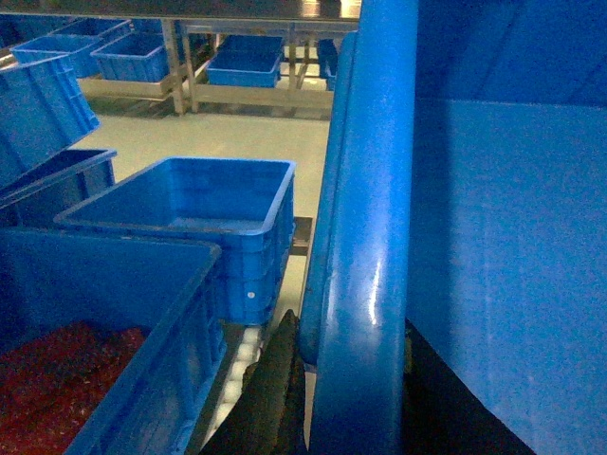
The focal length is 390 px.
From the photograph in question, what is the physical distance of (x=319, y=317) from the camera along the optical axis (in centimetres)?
8.2

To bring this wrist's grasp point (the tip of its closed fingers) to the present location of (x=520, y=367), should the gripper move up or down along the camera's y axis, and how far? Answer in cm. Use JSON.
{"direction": "down", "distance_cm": 5.0}

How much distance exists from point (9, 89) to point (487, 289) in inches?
32.91

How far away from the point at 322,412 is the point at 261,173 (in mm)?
839

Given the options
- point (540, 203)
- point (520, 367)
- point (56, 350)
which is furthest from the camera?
point (56, 350)

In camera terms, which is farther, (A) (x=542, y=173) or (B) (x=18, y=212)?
(B) (x=18, y=212)

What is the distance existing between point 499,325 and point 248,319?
440 millimetres

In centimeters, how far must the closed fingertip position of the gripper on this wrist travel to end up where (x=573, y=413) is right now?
18.2

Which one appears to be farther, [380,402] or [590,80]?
[590,80]

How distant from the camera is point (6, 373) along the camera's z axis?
18.05 inches

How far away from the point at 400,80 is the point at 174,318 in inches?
13.25

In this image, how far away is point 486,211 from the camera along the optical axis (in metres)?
0.255

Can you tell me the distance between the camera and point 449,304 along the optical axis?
231 mm

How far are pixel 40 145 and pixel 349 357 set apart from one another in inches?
34.36

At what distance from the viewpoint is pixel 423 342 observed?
0.263 feet

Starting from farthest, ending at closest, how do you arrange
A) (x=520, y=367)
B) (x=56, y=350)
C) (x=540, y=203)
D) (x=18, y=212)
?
(x=18, y=212) → (x=56, y=350) → (x=540, y=203) → (x=520, y=367)

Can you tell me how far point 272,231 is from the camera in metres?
0.590

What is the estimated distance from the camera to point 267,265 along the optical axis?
599mm

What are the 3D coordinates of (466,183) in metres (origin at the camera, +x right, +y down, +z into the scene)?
(0.105, -0.037, 0.264)

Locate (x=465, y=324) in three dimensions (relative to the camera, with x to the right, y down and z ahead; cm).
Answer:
(8.8, 5.1, 22.3)

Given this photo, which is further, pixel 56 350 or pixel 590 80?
pixel 56 350

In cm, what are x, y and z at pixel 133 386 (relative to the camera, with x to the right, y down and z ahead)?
(-13.9, 11.5, 29.5)

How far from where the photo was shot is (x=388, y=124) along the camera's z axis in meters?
0.091

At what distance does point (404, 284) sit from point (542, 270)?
0.204 m

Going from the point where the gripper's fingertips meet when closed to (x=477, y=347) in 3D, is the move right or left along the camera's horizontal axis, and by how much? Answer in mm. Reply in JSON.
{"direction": "right", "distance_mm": 84}

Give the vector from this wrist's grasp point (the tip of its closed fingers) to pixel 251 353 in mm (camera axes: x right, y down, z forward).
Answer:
(-100, 149, 465)

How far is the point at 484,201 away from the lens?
258 millimetres
